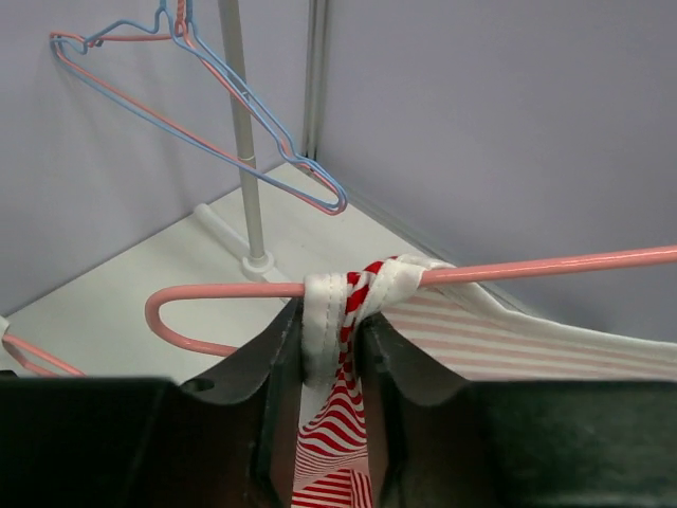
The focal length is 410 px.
Estimate how far from the lens the point at column 80, row 277 is. (Unit: meters) Return JSON.
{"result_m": 0.70}
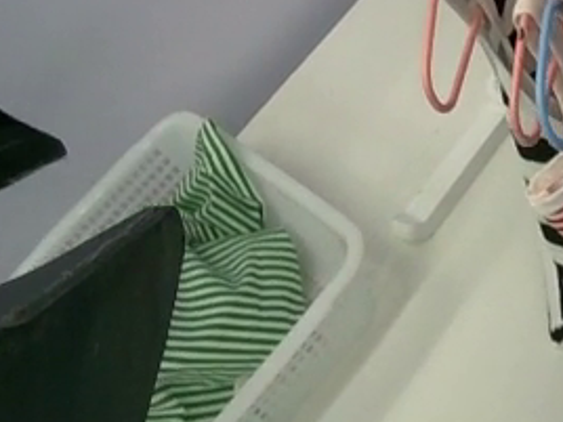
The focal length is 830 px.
Estimate how far from the lens the point at column 559, row 229 is. (Unit: meters) Return JSON.
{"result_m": 0.48}
